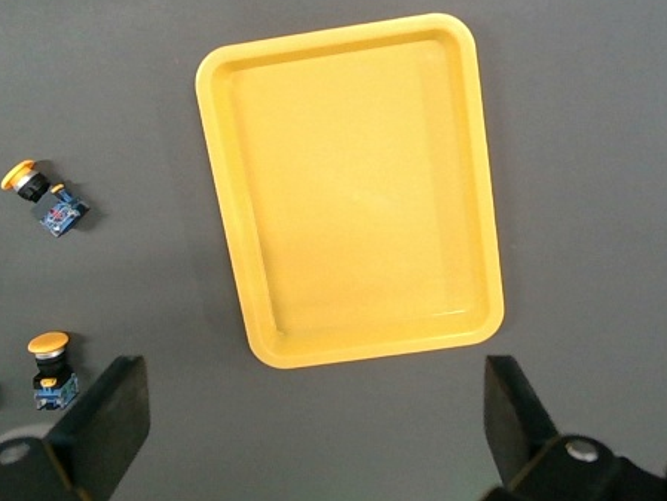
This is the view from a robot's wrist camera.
**Question:** With respect to the yellow tray seen at <346, 141>, does the yellow button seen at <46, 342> appear down or up in the frame?
(A) down
(B) up
**Answer:** A

**Question:** Is the width of the yellow tray seen at <346, 141> too great for fingers that open to 20 cm?
(A) Yes
(B) No
**Answer:** A

**Question:** Relative to the yellow tray seen at <346, 141>, tell me if the yellow button is right or left in the image.
(A) right
(B) left
**Answer:** B

